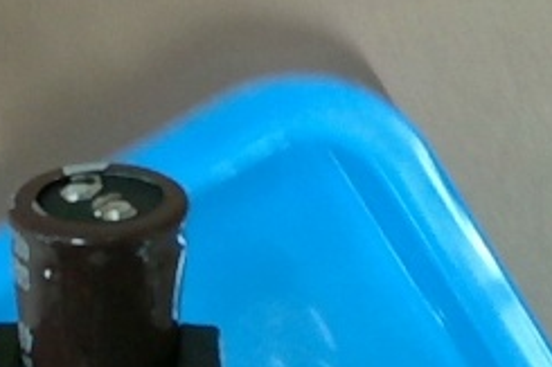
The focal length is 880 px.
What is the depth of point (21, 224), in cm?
14.4
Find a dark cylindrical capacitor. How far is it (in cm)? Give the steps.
Pixel: (95, 226)
Edges: (25, 357), (174, 357)
Size in the image = 174 - 25 = 149 px
True size ~ 2.5 cm
Depth = focal length * true size / size in the image = 880 * 2.5 / 149 = 14.8 cm
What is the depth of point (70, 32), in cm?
25.0
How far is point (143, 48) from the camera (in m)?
0.249
